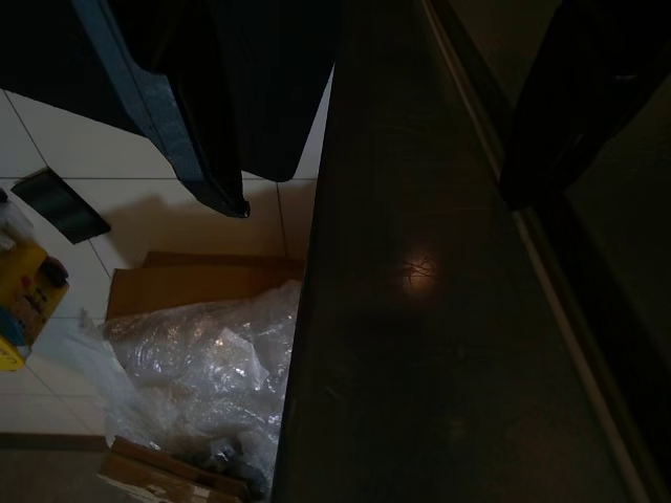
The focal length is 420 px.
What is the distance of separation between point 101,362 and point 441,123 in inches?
34.84

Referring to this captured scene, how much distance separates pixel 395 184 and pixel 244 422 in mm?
761

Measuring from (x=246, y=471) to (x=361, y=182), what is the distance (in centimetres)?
81.1

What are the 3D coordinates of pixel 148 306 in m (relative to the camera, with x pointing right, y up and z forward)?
(-0.375, -0.095, 0.835)

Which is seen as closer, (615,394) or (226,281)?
(615,394)

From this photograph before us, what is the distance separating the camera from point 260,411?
0.768 metres

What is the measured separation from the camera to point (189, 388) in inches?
30.90

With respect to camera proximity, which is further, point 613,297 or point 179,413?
point 179,413

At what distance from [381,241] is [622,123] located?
54 mm

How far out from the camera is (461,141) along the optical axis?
124 millimetres

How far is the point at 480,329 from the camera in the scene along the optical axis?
8.9cm

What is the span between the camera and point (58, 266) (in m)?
1.050

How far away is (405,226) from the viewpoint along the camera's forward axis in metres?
0.106

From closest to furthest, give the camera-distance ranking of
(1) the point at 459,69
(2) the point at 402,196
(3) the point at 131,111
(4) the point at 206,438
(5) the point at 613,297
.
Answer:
(3) the point at 131,111 → (5) the point at 613,297 → (2) the point at 402,196 → (1) the point at 459,69 → (4) the point at 206,438

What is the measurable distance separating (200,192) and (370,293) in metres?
0.043

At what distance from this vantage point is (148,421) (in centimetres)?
81.6

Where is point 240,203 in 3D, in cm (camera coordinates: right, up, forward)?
(-2.2, 1.3, 9.6)

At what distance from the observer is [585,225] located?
10.5 cm

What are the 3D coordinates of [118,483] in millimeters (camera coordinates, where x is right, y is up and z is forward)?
(-417, -435, 797)

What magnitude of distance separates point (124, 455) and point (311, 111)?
2.526ft

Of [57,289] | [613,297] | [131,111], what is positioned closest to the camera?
[131,111]

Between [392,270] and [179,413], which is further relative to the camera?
[179,413]

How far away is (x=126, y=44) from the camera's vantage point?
0.060 m
